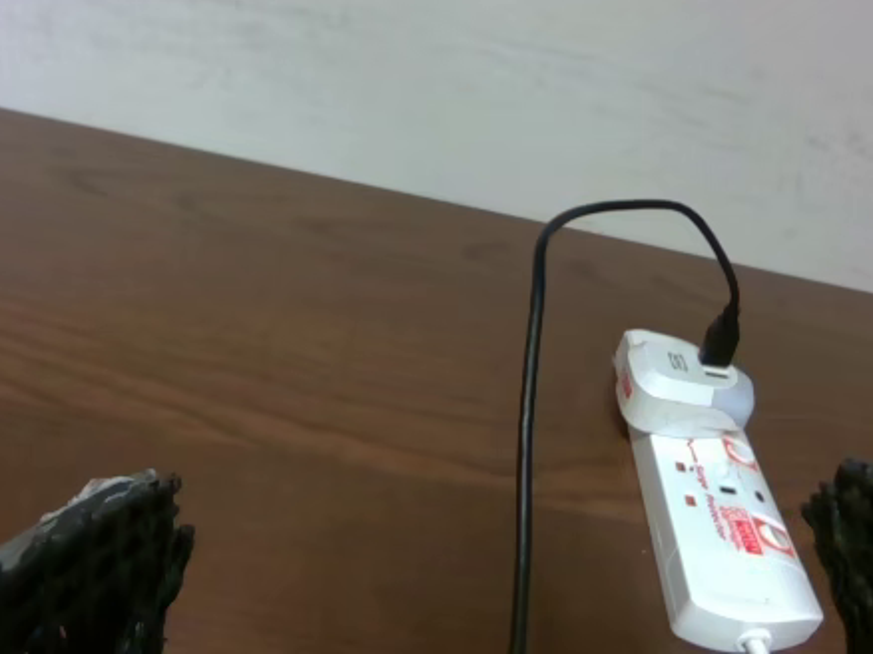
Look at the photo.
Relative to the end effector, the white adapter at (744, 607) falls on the right.
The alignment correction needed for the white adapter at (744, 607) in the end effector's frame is 10.7 cm right and 15.7 cm down.
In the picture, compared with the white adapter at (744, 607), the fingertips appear higher.
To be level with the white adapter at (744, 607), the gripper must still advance 11.6 cm.
